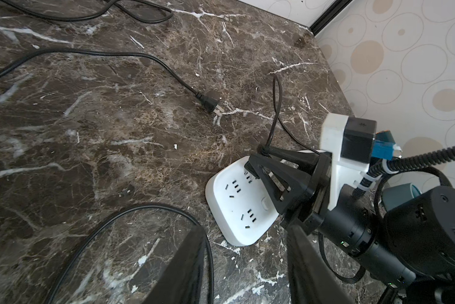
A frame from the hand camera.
fingers to the square white power strip at (x=238, y=197) how far
Give it in cm. Reply in plain English. Answer: Approximately 19.3 cm.
How far should the end effector advance along its axis to be level with the black plug at (x=209, y=102)? Give it in cm. Reply in plain English. Answer: I'd say 24.8 cm.
Should the TCP slide left or right to align with the black plug at (x=209, y=102)? Reply in plain English. Answer: left
